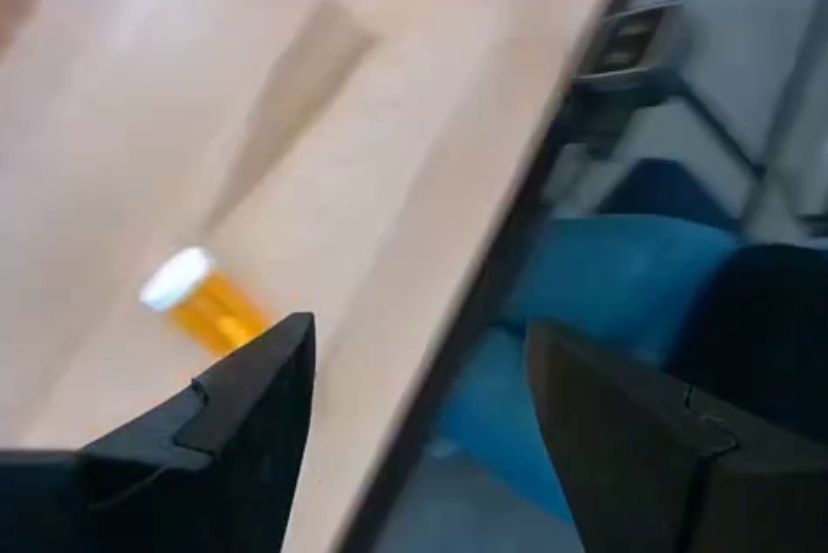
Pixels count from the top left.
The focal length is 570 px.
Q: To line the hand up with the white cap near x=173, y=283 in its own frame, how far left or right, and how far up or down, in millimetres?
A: Move 90 mm left and 34 mm down.
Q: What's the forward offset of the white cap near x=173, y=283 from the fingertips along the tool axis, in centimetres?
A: 10.3 cm along the approach axis.
